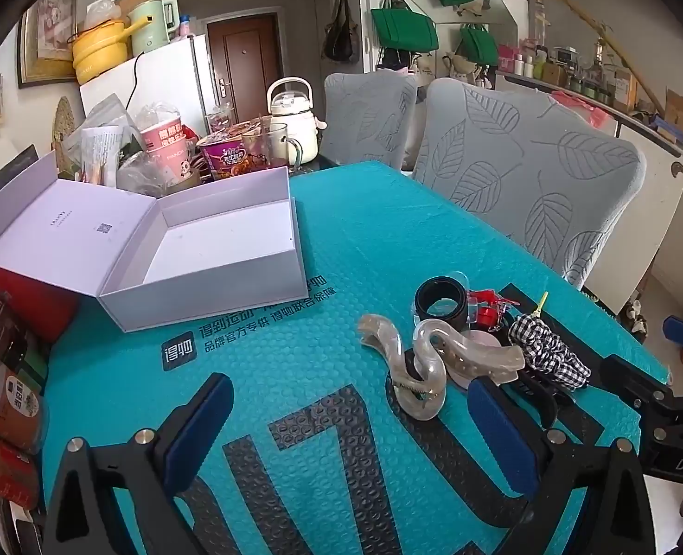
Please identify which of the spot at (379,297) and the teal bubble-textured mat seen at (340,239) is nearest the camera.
the spot at (379,297)
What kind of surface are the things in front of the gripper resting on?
They are on a table covered with a teal textured mat that has large black lettering.
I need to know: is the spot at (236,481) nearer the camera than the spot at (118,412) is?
yes
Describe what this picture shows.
A two-fingered black gripper reaches over a teal-covered table holding an open, empty pale box and a small pile of items including a wavy translucent hair claw, with cups, a white kettle and leaf-patterned chairs behind.
